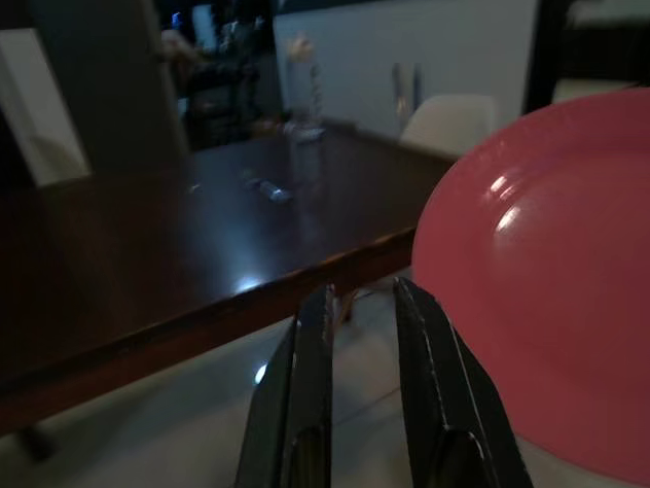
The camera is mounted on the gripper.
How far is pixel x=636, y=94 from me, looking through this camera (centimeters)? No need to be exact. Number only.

25

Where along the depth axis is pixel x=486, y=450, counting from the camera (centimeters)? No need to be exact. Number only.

6

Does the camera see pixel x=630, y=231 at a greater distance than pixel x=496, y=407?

Yes.

